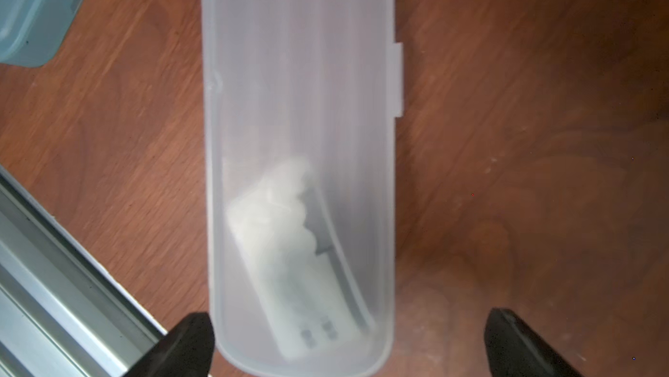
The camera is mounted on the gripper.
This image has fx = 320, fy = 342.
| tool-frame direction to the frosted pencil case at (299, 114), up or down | up |
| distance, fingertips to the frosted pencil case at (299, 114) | 7.3 centimeters |
